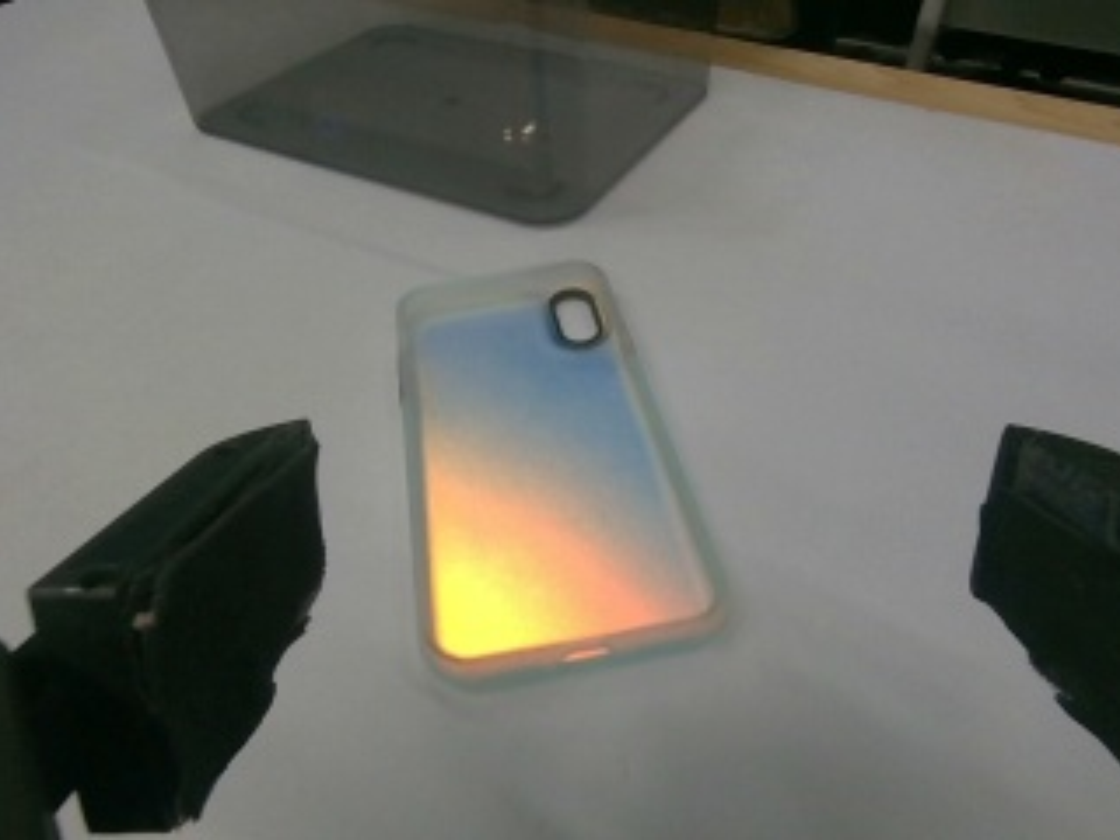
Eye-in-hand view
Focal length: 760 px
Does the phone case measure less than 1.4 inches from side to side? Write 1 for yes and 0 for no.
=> 0
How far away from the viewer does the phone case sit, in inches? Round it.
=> 9
